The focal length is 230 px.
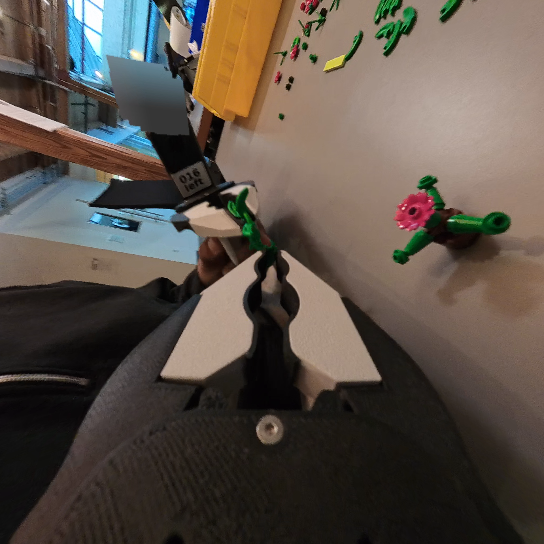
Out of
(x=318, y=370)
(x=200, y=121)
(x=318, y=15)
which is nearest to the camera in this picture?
(x=318, y=370)

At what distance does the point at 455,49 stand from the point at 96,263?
4.758 m

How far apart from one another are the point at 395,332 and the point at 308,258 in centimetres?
10.1

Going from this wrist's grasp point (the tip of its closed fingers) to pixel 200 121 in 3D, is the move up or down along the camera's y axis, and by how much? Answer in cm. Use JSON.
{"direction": "up", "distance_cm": 44.7}

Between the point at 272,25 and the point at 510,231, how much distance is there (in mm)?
524

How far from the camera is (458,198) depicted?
10.9cm

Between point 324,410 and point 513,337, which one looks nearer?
point 324,410

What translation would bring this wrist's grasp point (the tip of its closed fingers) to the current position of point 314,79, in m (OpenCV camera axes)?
(0.047, -0.197, 0.098)

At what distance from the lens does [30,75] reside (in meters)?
3.939

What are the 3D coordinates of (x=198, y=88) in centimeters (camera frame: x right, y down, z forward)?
(-13.1, -32.6, 40.5)

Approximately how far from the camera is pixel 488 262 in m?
0.095

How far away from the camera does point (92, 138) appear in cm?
157.5

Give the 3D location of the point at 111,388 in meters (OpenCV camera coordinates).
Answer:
(-0.043, 0.031, 0.061)

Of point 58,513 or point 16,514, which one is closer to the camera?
point 58,513

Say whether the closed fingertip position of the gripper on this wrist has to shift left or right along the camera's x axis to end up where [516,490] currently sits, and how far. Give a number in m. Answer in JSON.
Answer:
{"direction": "right", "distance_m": 0.085}

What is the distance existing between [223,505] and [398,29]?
0.251m

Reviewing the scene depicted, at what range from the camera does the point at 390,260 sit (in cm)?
13.5

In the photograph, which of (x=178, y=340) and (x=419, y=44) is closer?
(x=178, y=340)

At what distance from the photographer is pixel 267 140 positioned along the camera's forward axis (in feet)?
1.145

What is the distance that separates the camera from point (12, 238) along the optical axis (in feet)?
10.760

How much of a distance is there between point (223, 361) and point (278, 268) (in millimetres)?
69

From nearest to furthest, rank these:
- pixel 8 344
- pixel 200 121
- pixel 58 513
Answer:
1. pixel 58 513
2. pixel 8 344
3. pixel 200 121

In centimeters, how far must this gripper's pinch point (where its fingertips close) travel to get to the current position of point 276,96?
31.5

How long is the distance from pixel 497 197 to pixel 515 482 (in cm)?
10.7

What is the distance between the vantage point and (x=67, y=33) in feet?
13.760

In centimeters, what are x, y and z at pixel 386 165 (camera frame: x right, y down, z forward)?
(7.4, -6.9, 14.9)

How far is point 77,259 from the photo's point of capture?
3.668 meters
